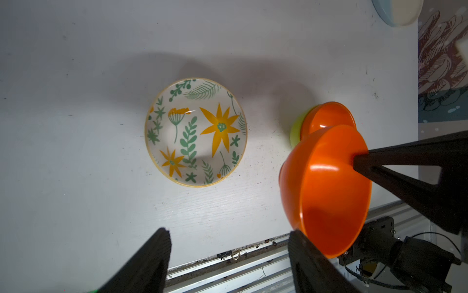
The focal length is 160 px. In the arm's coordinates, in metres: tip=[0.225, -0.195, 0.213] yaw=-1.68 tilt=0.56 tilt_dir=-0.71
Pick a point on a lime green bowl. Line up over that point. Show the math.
Lime green bowl: at (295, 132)
Going straight down, the gripper lands at: (201, 187)
Offset right in the image ≈ 0.183 m
Offset up in the image ≈ 0.065 m
Image right, in the arm's axes = (cos(yaw), sin(yaw)) = (cos(-1.68), sin(-1.68)) = (-0.109, -0.994)
Image up, in the arm's axes = (-sin(yaw), cos(yaw)) = (0.994, -0.109)
Move = offset right * image right + offset up * image up = 0.183 * (-0.109, -0.994) + 0.065 * (0.994, -0.109) = (0.045, -0.189) m
Target = tip + move = (0.225, -0.195) + (0.045, -0.189) = (0.270, -0.384) m
Distance to move = sqrt(0.045^2 + (-0.189)^2) = 0.194 m
Lined up before the move (within 0.02 m)? 0.194 >= 0.02, so no
